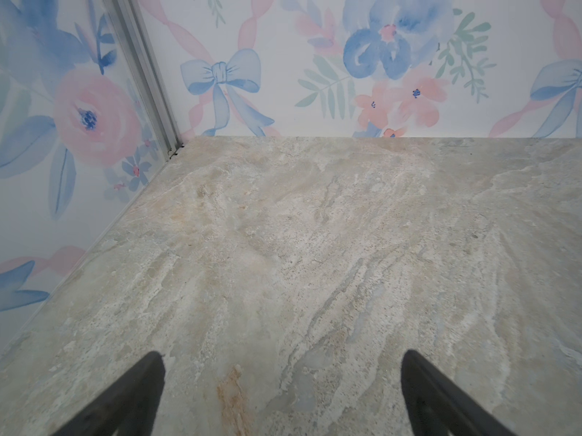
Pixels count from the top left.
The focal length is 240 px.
Input: Tell me how far into the scene the surface at 327,28 sits, measured from the camera.
Output: about 37.5 cm
Input: How much larger is the depth of the surface at 498,92 than that of the surface at 515,245?
Output: about 15.4 cm
Input: Measure how far the surface at 327,28 and the surface at 441,233 are from each other.
Output: about 32.3 cm
Input: How far off is the surface at 49,404 from the surface at 90,184?
Output: about 26.4 cm
Input: Give me the range from the camera to the surface at 90,184.
Output: about 33.8 cm
Input: Compute the depth difference, the surface at 62,87 minus the surface at 49,404.
Output: about 12.2 cm
